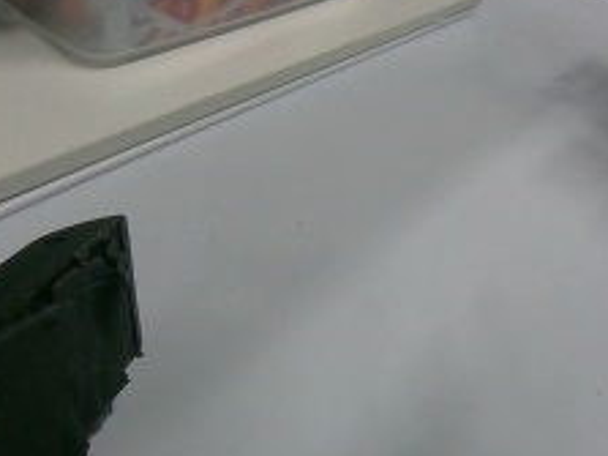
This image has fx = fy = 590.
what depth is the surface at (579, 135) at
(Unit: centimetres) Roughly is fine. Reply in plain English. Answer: From the lens, the surface at (579, 135) is about 31 centimetres away.
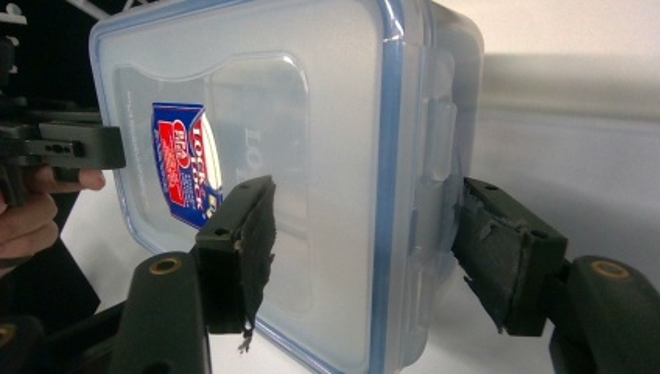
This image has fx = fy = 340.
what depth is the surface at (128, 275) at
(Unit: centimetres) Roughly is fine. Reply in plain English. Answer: From the lens, the surface at (128, 275) is about 33 centimetres away.
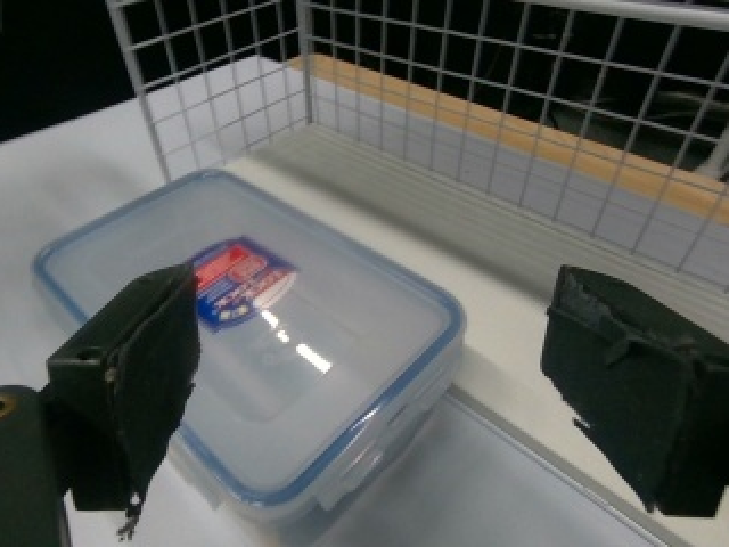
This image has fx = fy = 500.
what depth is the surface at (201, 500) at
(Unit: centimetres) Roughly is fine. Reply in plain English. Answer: From the lens, the surface at (201, 500) is about 22 centimetres away.
